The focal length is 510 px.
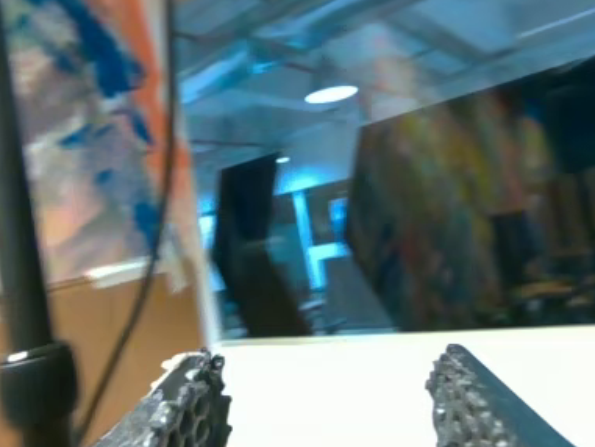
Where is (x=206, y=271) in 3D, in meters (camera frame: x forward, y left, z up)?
(1.447, 0.253, -0.132)

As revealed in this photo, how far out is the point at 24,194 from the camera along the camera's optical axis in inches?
9.05

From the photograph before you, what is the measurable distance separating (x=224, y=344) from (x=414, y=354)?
1.933ft

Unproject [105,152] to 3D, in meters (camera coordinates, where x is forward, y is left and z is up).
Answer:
(1.259, 0.471, 0.176)

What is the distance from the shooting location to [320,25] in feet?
3.830

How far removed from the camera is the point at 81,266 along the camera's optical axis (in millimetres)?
1181

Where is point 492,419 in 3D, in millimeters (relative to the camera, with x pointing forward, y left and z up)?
(65, -25, -25)

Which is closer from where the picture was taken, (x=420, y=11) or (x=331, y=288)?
(x=420, y=11)

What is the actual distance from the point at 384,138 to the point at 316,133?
188mm

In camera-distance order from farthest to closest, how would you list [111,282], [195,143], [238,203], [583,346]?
[195,143], [238,203], [111,282], [583,346]

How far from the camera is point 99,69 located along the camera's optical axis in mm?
1261

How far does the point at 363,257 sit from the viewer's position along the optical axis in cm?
111.8

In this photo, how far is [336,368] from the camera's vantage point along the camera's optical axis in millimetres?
1127

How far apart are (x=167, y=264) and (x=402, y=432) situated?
2.380 feet

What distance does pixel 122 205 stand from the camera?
4.204ft

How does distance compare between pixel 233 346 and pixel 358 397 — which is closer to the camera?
pixel 358 397

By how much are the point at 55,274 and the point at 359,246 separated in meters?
0.672

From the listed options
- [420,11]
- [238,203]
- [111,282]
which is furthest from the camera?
[238,203]

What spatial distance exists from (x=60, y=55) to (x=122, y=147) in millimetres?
255

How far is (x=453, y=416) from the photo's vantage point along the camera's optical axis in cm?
8.3

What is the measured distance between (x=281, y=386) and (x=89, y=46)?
3.129ft

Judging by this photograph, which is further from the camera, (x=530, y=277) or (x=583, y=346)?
(x=530, y=277)

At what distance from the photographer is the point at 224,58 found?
137.0 centimetres
